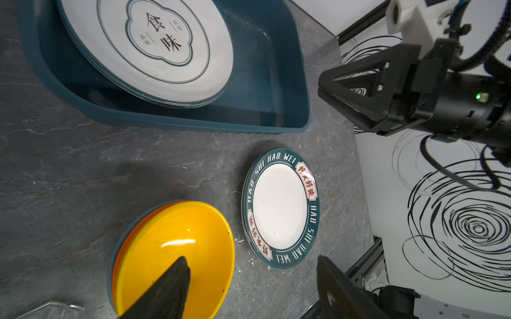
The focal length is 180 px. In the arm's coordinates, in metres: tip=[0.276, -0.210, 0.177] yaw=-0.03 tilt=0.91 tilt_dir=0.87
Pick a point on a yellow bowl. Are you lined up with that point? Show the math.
Yellow bowl: at (189, 230)
Going straight down, the gripper lands at: (176, 234)
Error right in the image ~ 0.013 m
Error up in the image ~ 0.001 m
Image right, in the arm's axes = (cos(yaw), sin(yaw)) = (cos(-0.03), sin(-0.03)) = (1.000, -0.030)
Image up, in the arm's axes = (-sin(yaw), cos(yaw)) = (0.030, 1.000)
Move = error right * image right + error up * image up = 0.013 * (1.000, -0.030) + 0.001 * (0.030, 1.000) = (0.013, 0.001) m
New position = tip + move = (0.276, -0.210) + (0.013, 0.001) = (0.289, -0.209) m
Distance to move = sqrt(0.013**2 + 0.001**2) = 0.013 m
Lined up (within 0.02 m)? 0.013 < 0.02, so yes
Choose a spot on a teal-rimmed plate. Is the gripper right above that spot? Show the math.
Teal-rimmed plate: at (279, 194)
Going straight down, the gripper lands at: (176, 234)
Error right in the image ~ 0.199 m
Error up in the image ~ 0.044 m
Image right, in the arm's axes = (cos(yaw), sin(yaw)) = (cos(-0.03), sin(-0.03)) = (1.000, -0.030)
Image up, in the arm's axes = (-sin(yaw), cos(yaw)) = (0.030, 1.000)
Move = error right * image right + error up * image up = 0.199 * (1.000, -0.030) + 0.044 * (0.030, 1.000) = (0.200, 0.038) m
New position = tip + move = (0.276, -0.210) + (0.200, 0.038) = (0.476, -0.172) m
Distance to move = sqrt(0.200**2 + 0.038**2) = 0.204 m
Lined up (within 0.02 m)? 0.204 >= 0.02, so no
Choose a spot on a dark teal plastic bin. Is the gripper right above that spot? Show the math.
Dark teal plastic bin: at (263, 102)
Going straight down, the gripper lands at: (176, 234)
Error right in the image ~ 0.163 m
Error up in the image ~ 0.216 m
Image right, in the arm's axes = (cos(yaw), sin(yaw)) = (cos(-0.03), sin(-0.03)) = (1.000, -0.030)
Image up, in the arm's axes = (-sin(yaw), cos(yaw)) = (0.030, 1.000)
Move = error right * image right + error up * image up = 0.163 * (1.000, -0.030) + 0.216 * (0.030, 1.000) = (0.169, 0.211) m
New position = tip + move = (0.276, -0.210) + (0.169, 0.211) = (0.445, 0.001) m
Distance to move = sqrt(0.169**2 + 0.211**2) = 0.270 m
Lined up (within 0.02 m)? 0.270 >= 0.02, so no
